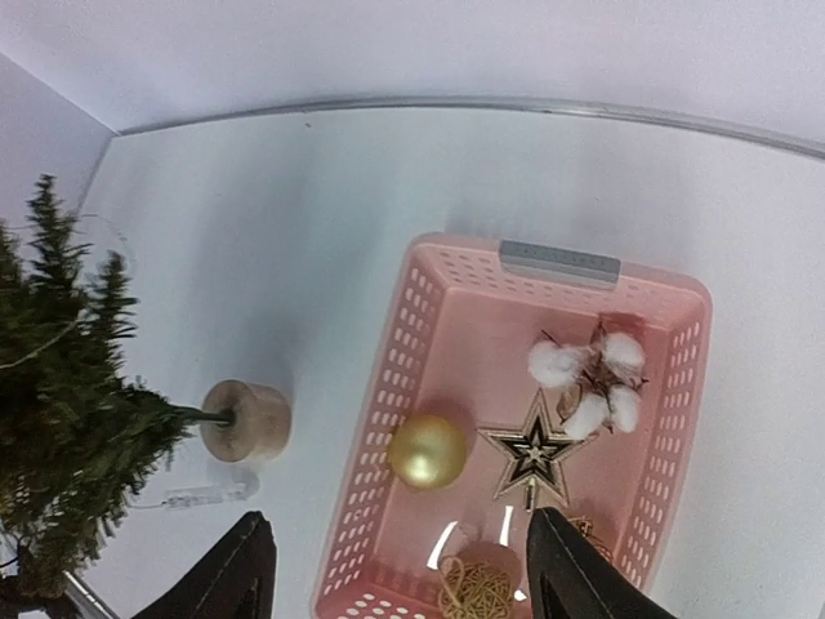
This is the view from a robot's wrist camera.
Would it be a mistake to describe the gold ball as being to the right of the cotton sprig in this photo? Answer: Yes.
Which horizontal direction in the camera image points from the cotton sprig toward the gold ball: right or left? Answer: Left.
